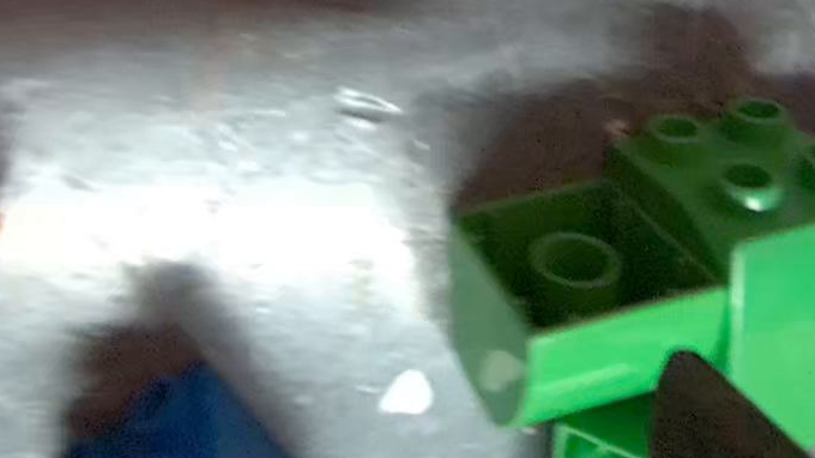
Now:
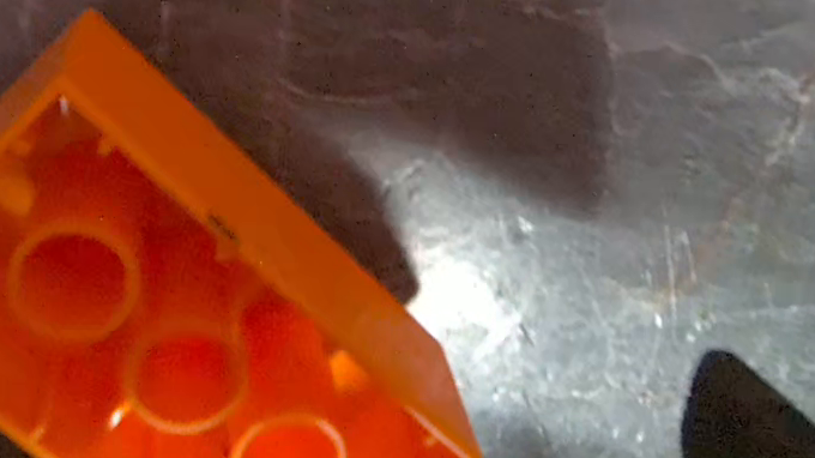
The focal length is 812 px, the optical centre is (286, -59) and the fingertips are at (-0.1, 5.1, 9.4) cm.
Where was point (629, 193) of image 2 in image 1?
[119, 32]
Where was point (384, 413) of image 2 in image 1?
out of view
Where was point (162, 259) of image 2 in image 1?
out of view
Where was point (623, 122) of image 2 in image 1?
out of view
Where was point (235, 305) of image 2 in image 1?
out of view
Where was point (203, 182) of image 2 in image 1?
out of view
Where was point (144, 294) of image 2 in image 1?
out of view
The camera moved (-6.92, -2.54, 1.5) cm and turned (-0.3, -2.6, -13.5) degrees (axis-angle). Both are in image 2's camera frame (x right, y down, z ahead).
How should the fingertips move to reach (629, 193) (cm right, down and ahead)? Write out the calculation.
Same point in image 1: (119, 32)
Lens distortion: small
Corrected for the turn = (119, 32) rotated by (0.3, 2.6, 13.5) degrees = (141, -10)
Disparity in x = 141 - 629 = -488 px
Pixels from centre = 141 - 286 = -145 px
Depth = (focal length * move right - pixels from centre * move ahead) / disparity = (812 * (-6.92) - (-145) * 1.5) / (-488) = (-5619.04 - (-217.5)) / (-488) = -5401.54 / (-488) = 11.1 cm
Right of the camera ≈ 4.7 cm
Down from the camera ≈ 3.2 cm
Offset = (right, down, depth) - fingertips = (4.7, 3.2, 11.1) - (-0.1, 5.1, 9.4) = (4.8, -1.9, 1.7) cm
Between the fingers? no
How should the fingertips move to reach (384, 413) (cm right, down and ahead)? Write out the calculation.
Same point in image 1: out of view, so can't triangulate
Depth ≈ 9.6 cm
Right of the camera ≈ 1.2 cm
Down from the camera ≈ 5.2 cm
Offset = (right, down, depth) - fingertips = (1.2, 5.2, 9.6) - (-0.1, 5.1, 9.4) = (1.3, 0.1, 0.2) cm
Between the fingers? yes
